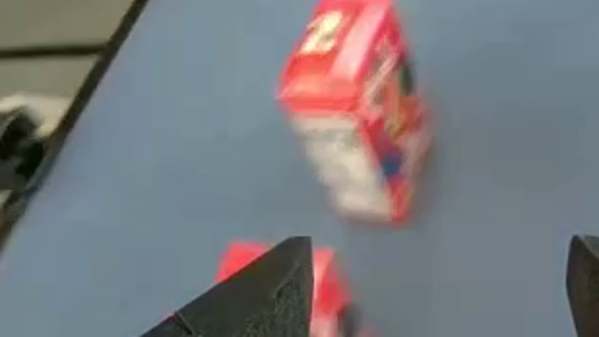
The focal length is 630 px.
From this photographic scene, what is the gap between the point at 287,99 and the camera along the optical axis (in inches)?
12.47

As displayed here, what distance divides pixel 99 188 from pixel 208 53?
147 millimetres

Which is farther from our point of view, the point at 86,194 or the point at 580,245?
the point at 86,194

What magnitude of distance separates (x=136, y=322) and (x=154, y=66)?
242 mm

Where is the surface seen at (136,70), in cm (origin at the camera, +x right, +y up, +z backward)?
(-13.7, 8.4, -57.0)

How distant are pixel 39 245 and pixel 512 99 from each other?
13.68 inches

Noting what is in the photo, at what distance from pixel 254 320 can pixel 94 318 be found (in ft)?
1.23

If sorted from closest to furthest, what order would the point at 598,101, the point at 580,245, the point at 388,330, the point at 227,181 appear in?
the point at 580,245
the point at 388,330
the point at 598,101
the point at 227,181

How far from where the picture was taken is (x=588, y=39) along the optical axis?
437mm

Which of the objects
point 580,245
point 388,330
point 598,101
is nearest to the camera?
point 580,245

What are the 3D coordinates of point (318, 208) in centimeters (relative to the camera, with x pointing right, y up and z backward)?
(1.4, -2.6, -41.7)

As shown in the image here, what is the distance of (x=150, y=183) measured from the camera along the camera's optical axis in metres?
0.48

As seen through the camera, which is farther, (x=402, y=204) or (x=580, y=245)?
(x=402, y=204)

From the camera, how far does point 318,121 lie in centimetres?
32.4

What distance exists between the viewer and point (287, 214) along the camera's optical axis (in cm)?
42.2

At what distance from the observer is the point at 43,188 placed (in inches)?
20.08

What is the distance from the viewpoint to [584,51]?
0.43 metres

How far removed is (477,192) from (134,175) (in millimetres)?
253

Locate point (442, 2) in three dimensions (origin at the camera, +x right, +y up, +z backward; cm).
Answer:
(11.8, 13.6, -50.8)

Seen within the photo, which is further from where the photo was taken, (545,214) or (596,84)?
(596,84)

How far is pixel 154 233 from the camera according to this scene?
1.468 feet

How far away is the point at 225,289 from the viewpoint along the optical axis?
0.279 feet

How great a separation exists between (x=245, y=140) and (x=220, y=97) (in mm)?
57
